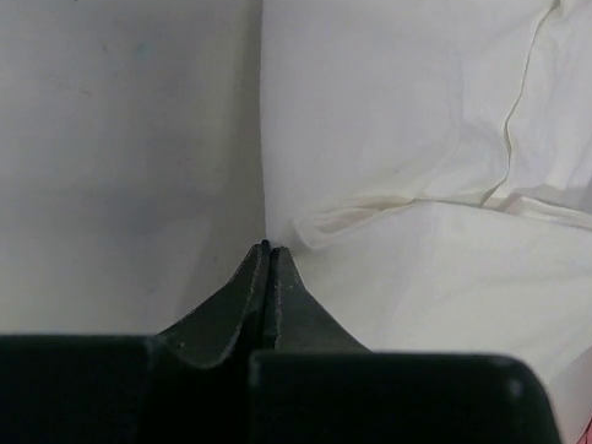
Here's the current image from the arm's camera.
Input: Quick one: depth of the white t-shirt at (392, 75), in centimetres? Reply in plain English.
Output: From where the picture was taken, the white t-shirt at (392, 75) is about 20.3 cm away.
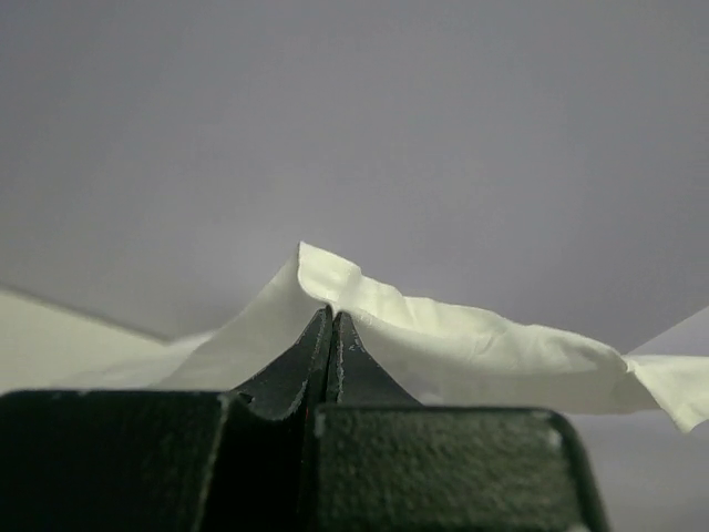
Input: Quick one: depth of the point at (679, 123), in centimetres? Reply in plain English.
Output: From where the picture was taken, the point at (679, 123) is about 53.9 cm away.
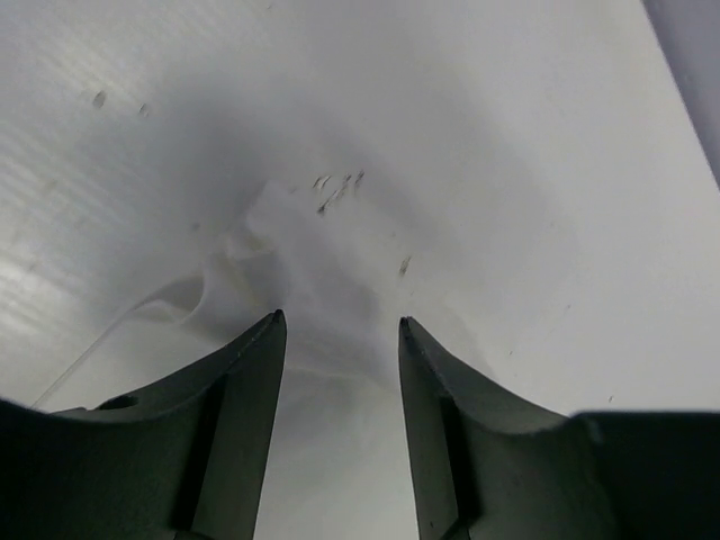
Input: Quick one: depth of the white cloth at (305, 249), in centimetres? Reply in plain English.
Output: From where the picture was taken, the white cloth at (305, 249) is about 17.8 cm away.
